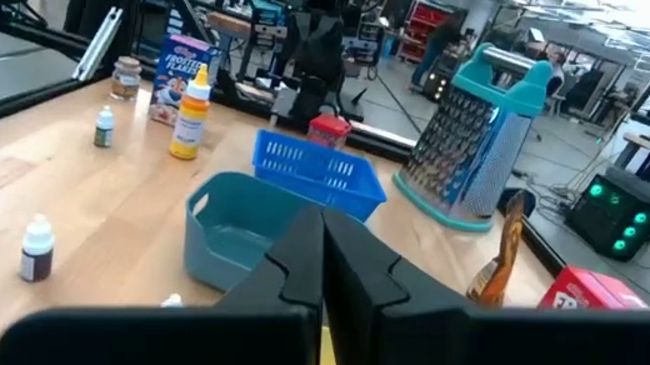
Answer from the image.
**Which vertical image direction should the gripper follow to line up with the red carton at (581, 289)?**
down

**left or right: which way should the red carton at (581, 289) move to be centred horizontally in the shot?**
left

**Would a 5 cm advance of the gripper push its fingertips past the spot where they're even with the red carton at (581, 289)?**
nope

